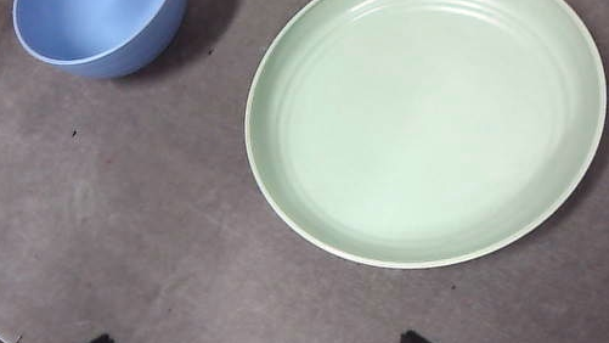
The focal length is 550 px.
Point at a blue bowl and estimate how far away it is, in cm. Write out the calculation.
Position in the image: (99, 9)
Endpoints: (15, 3), (185, 3)
Span in the image = 185 − 15 = 170 px
Real span ≈ 12.9 cm
Depth = focal length × real span / span in the image = 550 × 12.9 / 170 = 41.7 cm
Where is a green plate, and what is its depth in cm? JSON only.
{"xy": [426, 106], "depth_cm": 34.1}
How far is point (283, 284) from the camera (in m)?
0.336
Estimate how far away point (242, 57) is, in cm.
39.8
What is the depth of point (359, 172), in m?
0.340
